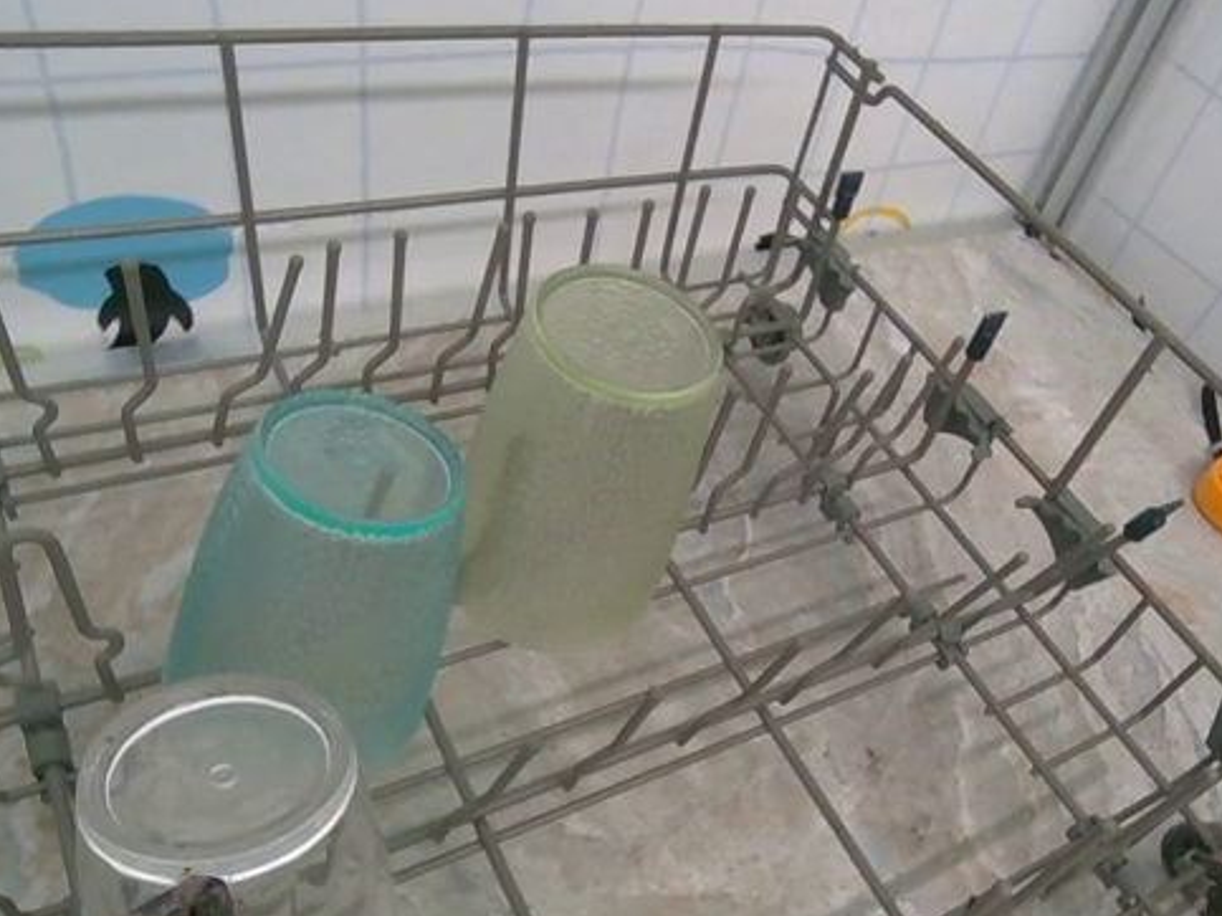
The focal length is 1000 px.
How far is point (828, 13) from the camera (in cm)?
55.4
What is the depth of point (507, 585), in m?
0.324
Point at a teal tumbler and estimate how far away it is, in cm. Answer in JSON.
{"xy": [330, 570], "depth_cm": 24.0}
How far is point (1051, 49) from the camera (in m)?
0.664
